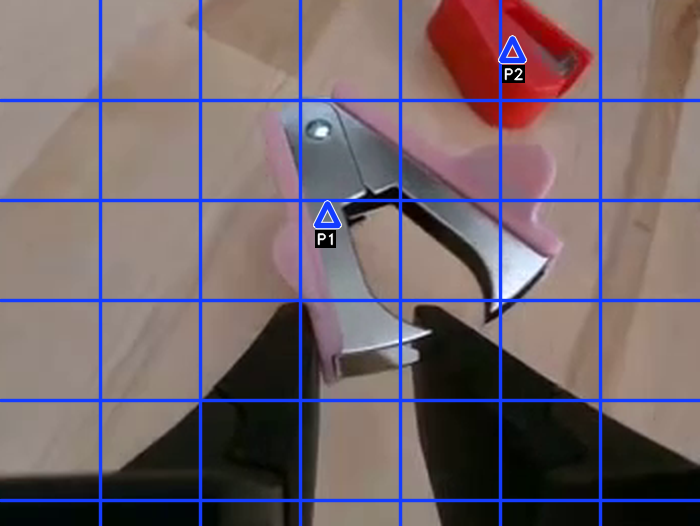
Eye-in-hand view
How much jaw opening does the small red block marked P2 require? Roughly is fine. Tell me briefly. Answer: 37 millimetres wide.
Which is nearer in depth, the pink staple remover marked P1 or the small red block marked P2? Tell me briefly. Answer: The pink staple remover is in front.
